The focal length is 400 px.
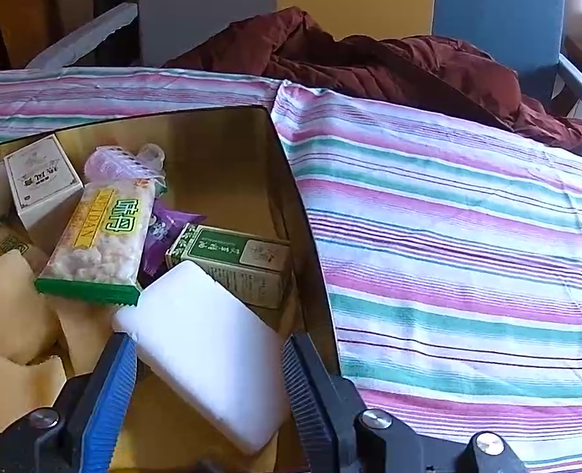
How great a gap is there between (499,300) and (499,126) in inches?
12.58

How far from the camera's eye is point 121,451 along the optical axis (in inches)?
6.85

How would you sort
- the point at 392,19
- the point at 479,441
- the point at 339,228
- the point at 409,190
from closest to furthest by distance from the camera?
the point at 479,441
the point at 339,228
the point at 409,190
the point at 392,19

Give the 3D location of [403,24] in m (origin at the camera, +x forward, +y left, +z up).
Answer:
(0.829, -0.288, 0.491)

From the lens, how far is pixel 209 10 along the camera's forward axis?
2.864 feet

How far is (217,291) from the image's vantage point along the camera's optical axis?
20.5 cm

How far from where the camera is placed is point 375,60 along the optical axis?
54.3 centimetres

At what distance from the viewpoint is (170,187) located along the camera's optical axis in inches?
12.56

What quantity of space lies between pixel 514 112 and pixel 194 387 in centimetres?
60.3

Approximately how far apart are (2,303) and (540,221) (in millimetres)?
437

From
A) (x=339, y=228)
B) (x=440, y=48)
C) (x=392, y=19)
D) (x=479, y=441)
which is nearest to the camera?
(x=479, y=441)

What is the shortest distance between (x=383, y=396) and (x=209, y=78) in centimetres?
43.2

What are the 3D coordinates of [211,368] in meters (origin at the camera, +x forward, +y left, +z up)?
(0.176, 0.035, -0.062)

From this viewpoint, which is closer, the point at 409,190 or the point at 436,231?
the point at 436,231

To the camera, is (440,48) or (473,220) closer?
(473,220)

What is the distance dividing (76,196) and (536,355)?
1.133 feet

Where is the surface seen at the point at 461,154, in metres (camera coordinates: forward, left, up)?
(0.398, -0.187, 0.086)

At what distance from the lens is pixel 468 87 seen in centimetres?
52.2

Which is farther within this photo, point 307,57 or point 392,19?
point 392,19

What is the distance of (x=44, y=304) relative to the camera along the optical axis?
18.5cm

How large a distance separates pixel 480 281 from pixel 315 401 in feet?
0.779

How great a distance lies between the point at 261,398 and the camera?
17.5 cm

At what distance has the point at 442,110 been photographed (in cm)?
51.0
